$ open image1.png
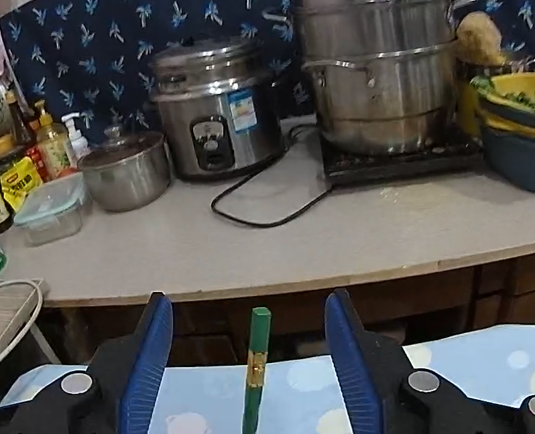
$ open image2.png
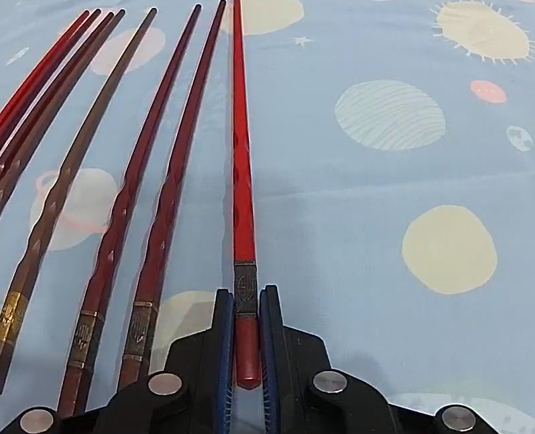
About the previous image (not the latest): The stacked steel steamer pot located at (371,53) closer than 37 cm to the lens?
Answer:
No
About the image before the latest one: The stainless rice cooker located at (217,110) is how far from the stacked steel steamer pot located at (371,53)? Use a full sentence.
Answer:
The stainless rice cooker located at (217,110) lies at a distance from the stacked steel steamer pot located at (371,53) of about 29.6 cm.
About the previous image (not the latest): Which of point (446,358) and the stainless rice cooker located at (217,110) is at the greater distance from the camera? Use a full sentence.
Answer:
Between point (446,358) and the stainless rice cooker located at (217,110), the one lying at greater depth is the stainless rice cooker located at (217,110).
